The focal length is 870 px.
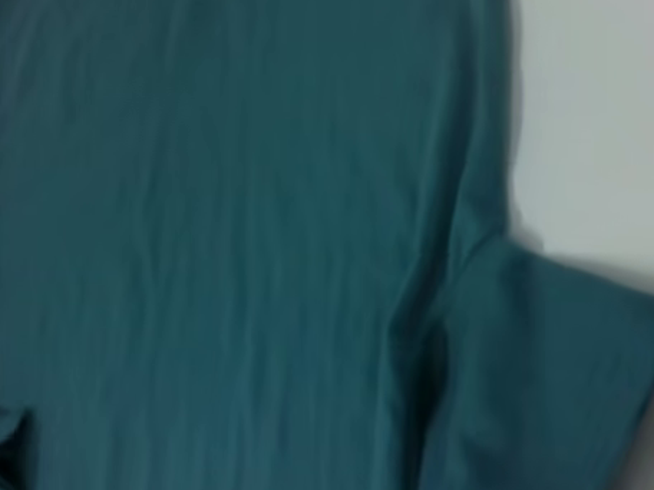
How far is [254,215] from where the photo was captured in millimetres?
440

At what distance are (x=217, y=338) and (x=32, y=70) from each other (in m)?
0.368

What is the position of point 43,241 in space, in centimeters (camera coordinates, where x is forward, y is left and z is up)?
(60.4, 19.8, 0.3)

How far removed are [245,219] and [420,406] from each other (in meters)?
0.158

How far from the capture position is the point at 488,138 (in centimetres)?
34.2

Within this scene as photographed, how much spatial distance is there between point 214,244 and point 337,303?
10.5 cm

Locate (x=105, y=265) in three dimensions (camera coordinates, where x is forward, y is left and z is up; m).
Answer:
(0.535, 0.137, -0.013)

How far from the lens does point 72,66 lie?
0.644 m

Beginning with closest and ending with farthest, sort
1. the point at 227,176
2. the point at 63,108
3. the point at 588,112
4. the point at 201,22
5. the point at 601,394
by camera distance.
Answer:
the point at 601,394, the point at 588,112, the point at 227,176, the point at 201,22, the point at 63,108

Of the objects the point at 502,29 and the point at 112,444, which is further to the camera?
the point at 112,444

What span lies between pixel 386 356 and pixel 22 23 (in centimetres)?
53.3

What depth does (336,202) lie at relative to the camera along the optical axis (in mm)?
398

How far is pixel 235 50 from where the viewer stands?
0.495 m

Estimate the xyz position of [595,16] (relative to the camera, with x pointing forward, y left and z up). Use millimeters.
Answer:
(328, -100, 85)

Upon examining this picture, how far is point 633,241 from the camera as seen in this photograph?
11.54 inches

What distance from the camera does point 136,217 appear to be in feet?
1.716

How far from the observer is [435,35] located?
15.03 inches

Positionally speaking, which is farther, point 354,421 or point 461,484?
point 354,421

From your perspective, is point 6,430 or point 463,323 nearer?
point 463,323

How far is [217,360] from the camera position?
43.0 cm

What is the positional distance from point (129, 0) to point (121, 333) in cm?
24.7

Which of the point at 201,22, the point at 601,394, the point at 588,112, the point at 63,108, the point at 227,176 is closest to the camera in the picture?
the point at 601,394

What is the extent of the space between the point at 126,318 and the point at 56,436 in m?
0.088
